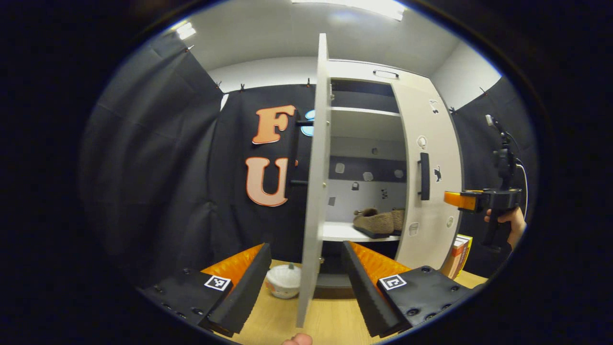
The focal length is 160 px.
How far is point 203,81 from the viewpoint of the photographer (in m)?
0.662

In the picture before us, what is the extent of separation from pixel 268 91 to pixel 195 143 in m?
0.659

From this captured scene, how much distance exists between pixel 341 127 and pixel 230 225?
0.885 m

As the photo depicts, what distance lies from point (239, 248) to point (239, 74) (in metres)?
1.586

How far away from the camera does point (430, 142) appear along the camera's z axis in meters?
0.334

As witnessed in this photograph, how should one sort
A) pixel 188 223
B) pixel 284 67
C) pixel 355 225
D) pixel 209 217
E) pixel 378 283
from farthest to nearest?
pixel 284 67
pixel 209 217
pixel 188 223
pixel 355 225
pixel 378 283

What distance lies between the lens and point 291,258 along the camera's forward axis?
2.703 ft

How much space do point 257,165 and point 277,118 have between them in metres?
0.373

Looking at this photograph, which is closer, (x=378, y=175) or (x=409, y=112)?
(x=409, y=112)

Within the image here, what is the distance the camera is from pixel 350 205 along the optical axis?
26.30 inches

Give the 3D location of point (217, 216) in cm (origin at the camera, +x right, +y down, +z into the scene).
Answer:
(-53.1, 27.9, 79.1)

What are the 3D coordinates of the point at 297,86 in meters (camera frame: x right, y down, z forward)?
(-0.054, -0.754, 0.956)

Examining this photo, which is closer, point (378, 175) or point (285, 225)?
point (378, 175)

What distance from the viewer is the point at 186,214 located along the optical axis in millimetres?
631

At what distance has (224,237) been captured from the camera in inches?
31.02

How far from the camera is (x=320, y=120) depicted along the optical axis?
0.176 m

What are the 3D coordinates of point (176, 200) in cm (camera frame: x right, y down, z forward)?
(-66.7, 14.3, 58.0)

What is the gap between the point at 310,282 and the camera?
148 mm

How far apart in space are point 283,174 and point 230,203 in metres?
0.401

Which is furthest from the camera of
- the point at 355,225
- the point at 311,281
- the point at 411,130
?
the point at 355,225

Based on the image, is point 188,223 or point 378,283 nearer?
point 378,283

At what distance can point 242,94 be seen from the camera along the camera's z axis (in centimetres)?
94.2

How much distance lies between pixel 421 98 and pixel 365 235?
1.843 feet
